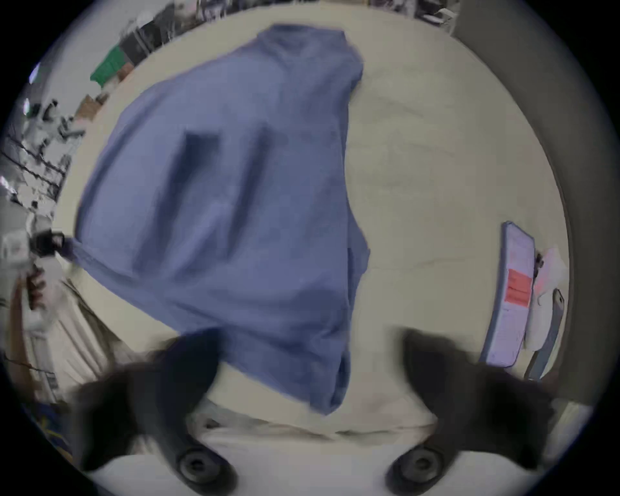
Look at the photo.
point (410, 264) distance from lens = 15.8 centimeters
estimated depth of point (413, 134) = 16.3 centimeters
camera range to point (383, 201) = 16.5 centimeters
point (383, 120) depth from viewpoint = 16.8 centimeters
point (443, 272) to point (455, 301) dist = 3.7 centimeters
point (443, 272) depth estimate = 15.4 centimeters
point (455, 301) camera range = 15.0 centimeters
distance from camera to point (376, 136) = 16.6 centimeters
